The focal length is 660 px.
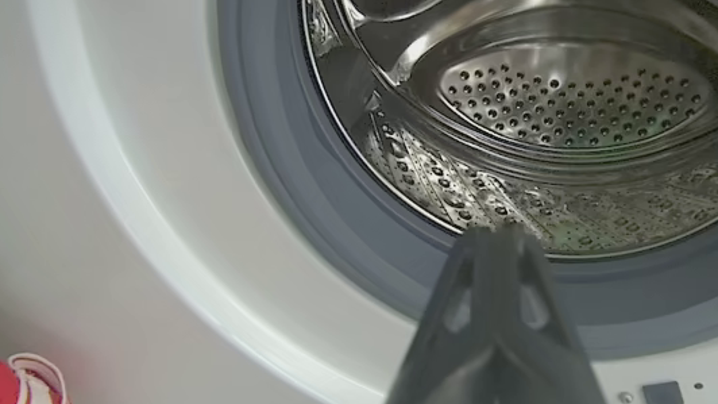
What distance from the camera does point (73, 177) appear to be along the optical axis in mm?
402

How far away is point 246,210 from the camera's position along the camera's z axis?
407mm

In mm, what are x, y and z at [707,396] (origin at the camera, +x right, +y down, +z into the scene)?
(213, 122, 378)

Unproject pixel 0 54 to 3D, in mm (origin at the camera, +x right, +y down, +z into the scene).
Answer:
(-173, -72, 371)

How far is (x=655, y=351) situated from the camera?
370 mm

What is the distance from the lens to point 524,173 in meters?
0.751

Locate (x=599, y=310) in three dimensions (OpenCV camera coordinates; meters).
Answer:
(0.145, 0.066, 0.387)

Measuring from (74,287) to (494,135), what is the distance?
476 mm

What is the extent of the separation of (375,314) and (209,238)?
0.354ft

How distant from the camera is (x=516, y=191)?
2.425 ft

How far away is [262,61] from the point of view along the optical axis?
350mm

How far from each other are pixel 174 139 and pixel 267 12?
0.098 metres

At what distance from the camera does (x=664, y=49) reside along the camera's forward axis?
25.65 inches

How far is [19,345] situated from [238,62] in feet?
0.922

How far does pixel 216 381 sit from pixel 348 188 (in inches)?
6.17

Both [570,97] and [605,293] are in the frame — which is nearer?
[605,293]

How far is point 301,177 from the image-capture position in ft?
1.252

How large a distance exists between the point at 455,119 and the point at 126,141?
44.8 centimetres

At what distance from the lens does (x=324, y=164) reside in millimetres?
408
